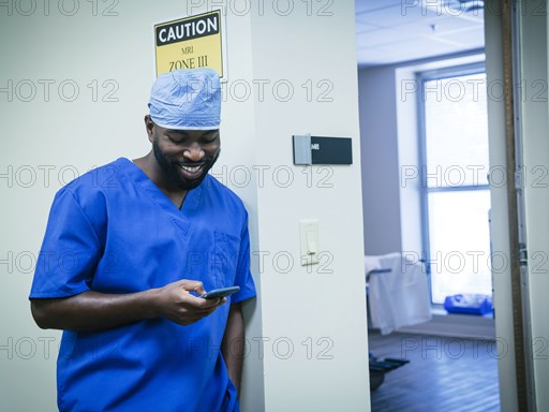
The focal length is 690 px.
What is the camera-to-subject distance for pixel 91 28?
214cm

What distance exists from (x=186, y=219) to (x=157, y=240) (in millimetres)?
102

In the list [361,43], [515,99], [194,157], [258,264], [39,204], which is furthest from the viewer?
[361,43]

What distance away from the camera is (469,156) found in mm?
6196

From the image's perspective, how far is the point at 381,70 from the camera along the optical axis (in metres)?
6.47

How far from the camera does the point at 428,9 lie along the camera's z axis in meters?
4.71

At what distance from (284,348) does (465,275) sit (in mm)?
4726

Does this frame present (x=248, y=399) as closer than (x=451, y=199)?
Yes

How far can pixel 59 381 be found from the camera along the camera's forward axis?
1.57 meters

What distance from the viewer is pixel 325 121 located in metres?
1.97

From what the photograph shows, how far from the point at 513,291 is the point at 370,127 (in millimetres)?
3882

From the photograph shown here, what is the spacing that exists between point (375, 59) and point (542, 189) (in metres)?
3.59

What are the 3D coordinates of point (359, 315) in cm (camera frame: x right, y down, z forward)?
(26, 33, 208)

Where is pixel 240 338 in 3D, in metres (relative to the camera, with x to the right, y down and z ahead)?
(-0.09, 0.35, 1.82)

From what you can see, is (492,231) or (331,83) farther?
(492,231)

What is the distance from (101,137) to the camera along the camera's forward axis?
2121mm

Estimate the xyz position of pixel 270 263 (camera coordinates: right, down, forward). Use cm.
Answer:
(-1, 15, 183)

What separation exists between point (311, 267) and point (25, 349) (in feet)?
3.73

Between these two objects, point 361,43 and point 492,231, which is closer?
point 492,231

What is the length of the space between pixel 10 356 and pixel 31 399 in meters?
0.18

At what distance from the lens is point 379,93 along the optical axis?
6.50 metres

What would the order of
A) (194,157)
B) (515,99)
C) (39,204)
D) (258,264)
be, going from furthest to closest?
(515,99)
(39,204)
(258,264)
(194,157)

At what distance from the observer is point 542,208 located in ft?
9.27
